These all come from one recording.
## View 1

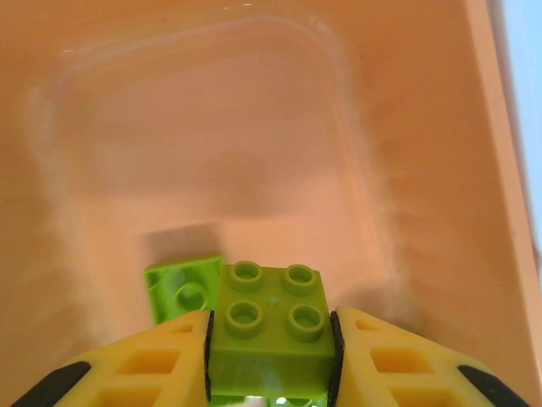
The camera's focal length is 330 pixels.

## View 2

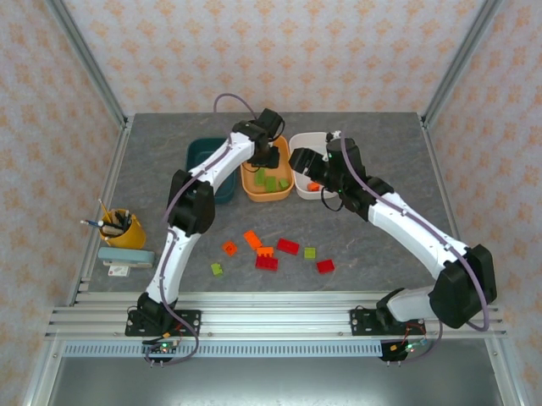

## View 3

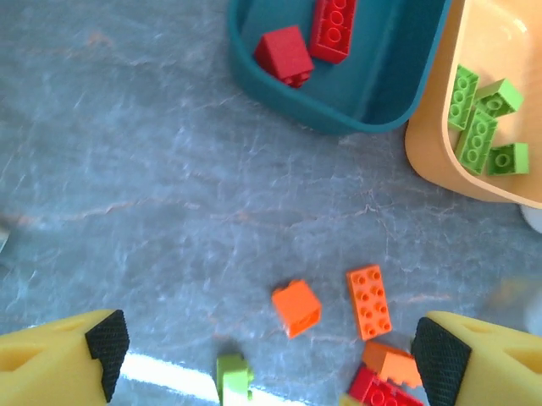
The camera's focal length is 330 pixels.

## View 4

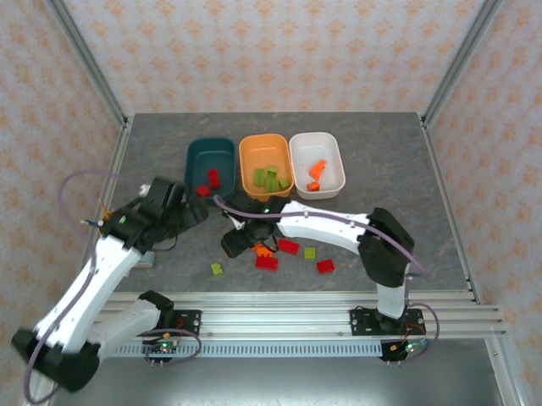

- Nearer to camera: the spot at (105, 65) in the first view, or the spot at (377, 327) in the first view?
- The spot at (377, 327) in the first view is nearer the lens.
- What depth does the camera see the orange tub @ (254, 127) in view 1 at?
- The depth is 0.141 m.
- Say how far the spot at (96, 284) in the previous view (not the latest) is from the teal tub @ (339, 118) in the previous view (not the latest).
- Somewhere around 0.220 m.
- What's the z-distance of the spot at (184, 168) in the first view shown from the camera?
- 0.140 m from the camera.
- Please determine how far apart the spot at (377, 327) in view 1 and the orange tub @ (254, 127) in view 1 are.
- approx 0.093 m
